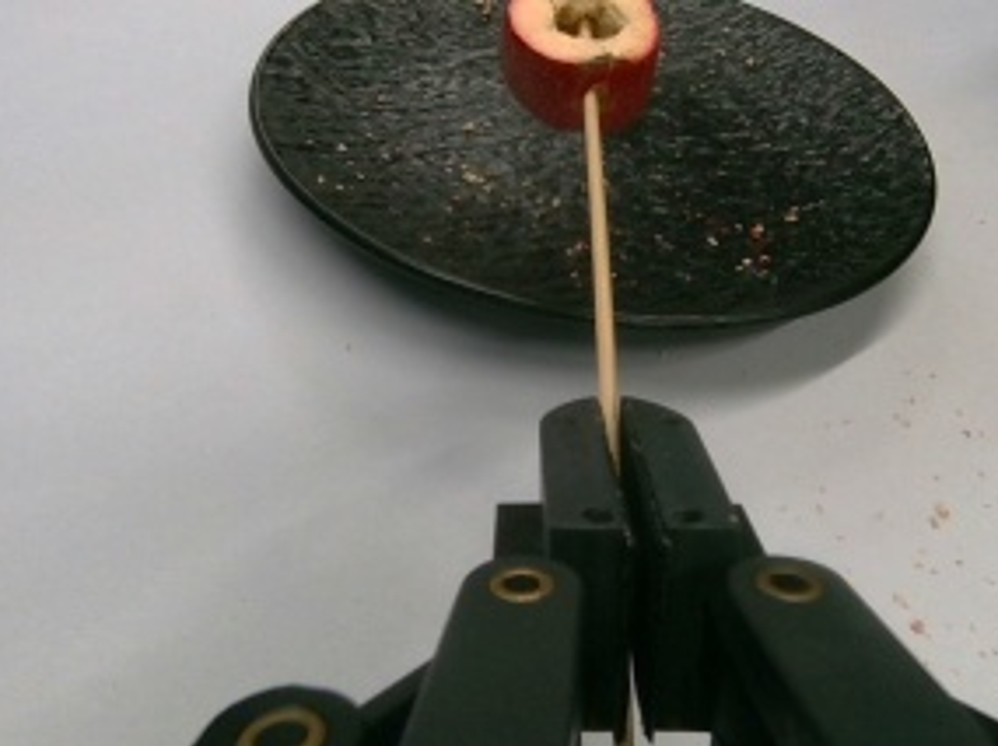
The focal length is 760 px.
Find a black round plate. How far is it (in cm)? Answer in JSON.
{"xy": [772, 166], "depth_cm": 24.1}
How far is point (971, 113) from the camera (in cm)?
30.7
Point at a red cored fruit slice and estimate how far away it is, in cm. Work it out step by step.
Position in the image: (579, 43)
Edge pixels: (506, 66), (656, 66)
Span in the image = 656 - 506 = 150 px
Actual span ~ 3.2 cm
Distance = focal length * actual span / span in the image = 760 * 3.2 / 150 = 16.2 cm
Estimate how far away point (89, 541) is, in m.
0.15
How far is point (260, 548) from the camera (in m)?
0.15
